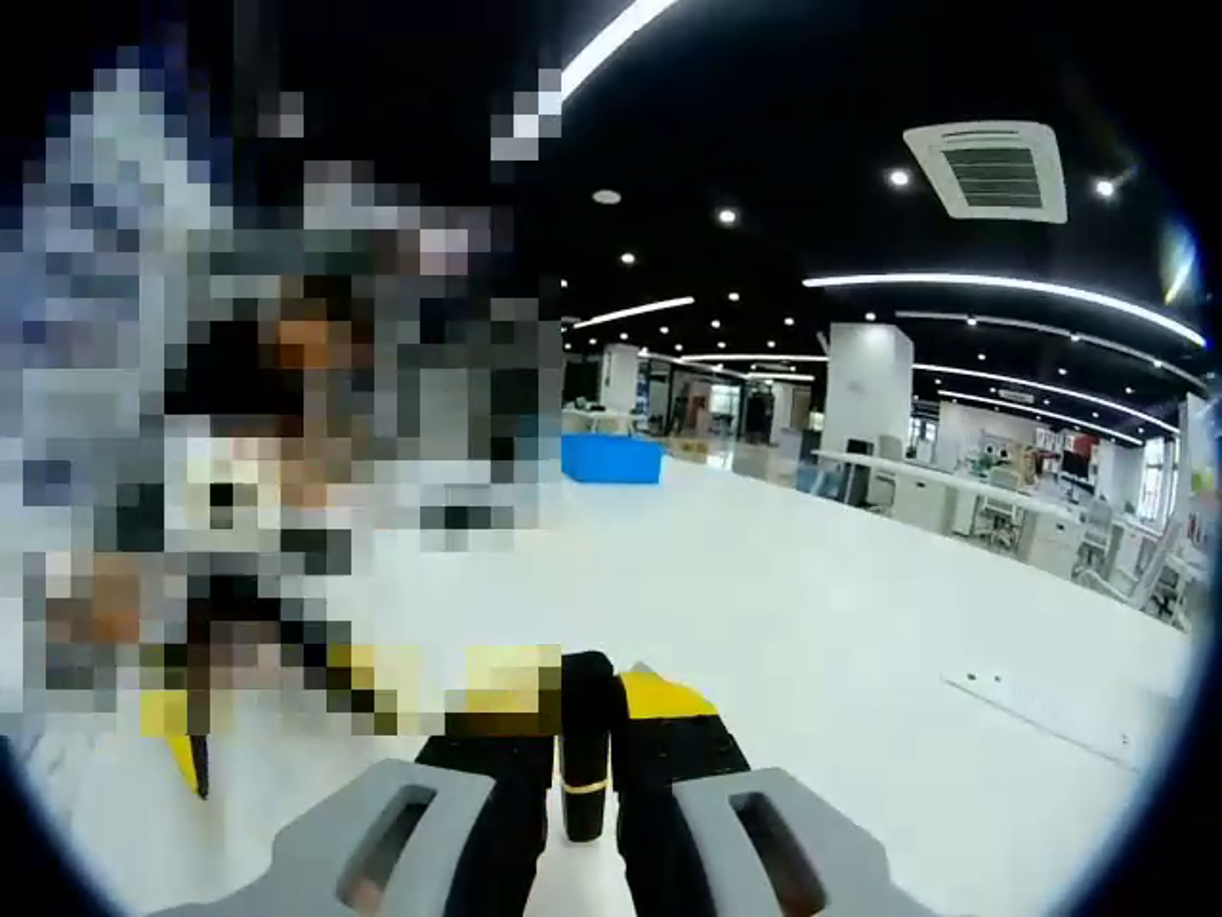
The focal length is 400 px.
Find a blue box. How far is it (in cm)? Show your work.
Location: (592, 457)
Endpoints: (561, 457), (660, 460)
Size in the image = sqrt((660 - 561)**2 + (460 - 457)**2) = 99 px
Actual size ~ 22.6 cm
Distance = focal length * actual size / size in the image = 400 * 22.6 / 99 = 91.3 cm
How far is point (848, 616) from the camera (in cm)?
32.4
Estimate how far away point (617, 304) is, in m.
4.75
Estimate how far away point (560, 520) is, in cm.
58.6
